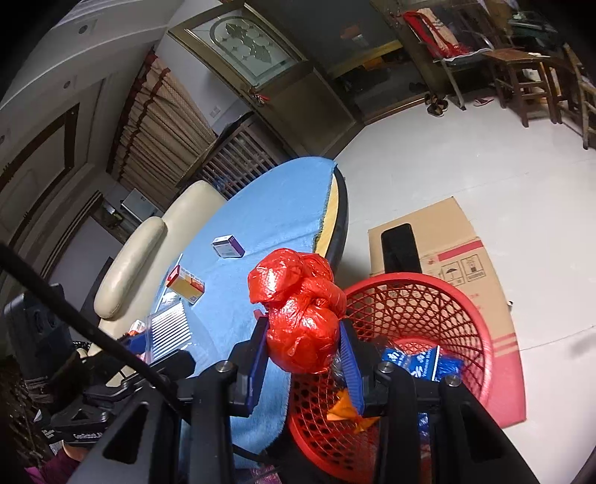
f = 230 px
**Now determine: the flattened cardboard box located at <469, 261> or the spot at <164, 242>, which is farther from the camera? Tell me briefly.**
The more distant is the spot at <164, 242>.

**Guess how far the round table located at <341, 209> is from the lens. Tell me briefly.**
Roughly 33.9 cm from the viewpoint.

**what depth is the crumpled red plastic bag located at <298, 309> at
Tell me briefly.**
I'd estimate 11.1 cm.

**In this picture, how far from the camera is the cream sofa located at <149, 246>? Tell me briefly.**
It's about 85.3 cm away.

**In this picture, how far from the camera is the spot at <155, 192>? Tell me briefly.**
It's roughly 363.9 cm from the lens.

**Could you check which is nearer to the camera, the spot at <219, 376> or the spot at <352, 110>? Tell me briefly.**
Going with the spot at <219, 376>.

